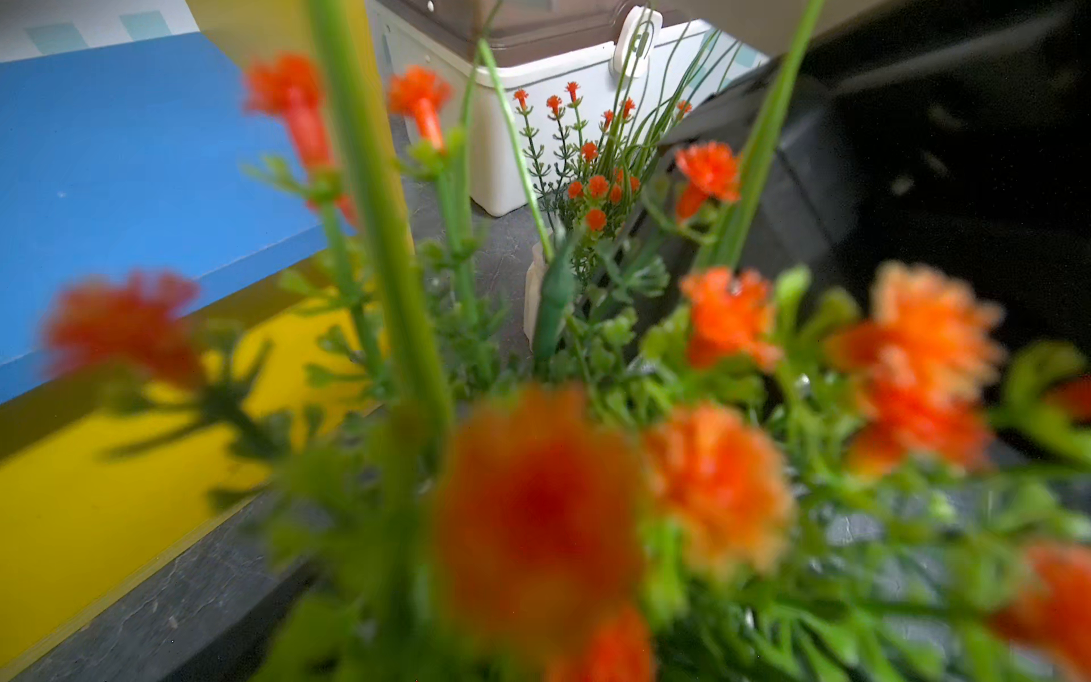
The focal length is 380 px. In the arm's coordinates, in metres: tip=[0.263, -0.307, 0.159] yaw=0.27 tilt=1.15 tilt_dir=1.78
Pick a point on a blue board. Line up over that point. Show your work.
Blue board: at (130, 136)
Going straight down, the gripper lands at: (546, 553)
Error right in the image ≈ -0.191 m
Error up in the image ≈ 0.153 m
Image right, in the arm's axes = (cos(yaw), sin(yaw)) = (cos(0.27), sin(0.27)) = (0.964, 0.267)
Image up, in the arm's axes = (-sin(yaw), cos(yaw)) = (-0.267, 0.964)
Move = error right × image right + error up × image up = -0.191 × (0.964, 0.267) + 0.153 × (-0.267, 0.964) = (-0.225, 0.096) m
New position = tip + move = (0.263, -0.307) + (-0.225, 0.096) = (0.038, -0.211) m
Length of the move = √((-0.225)² + 0.096²) = 0.245 m
Lined up before moving (within 0.02 m)? 0.245 ≥ 0.02, so no
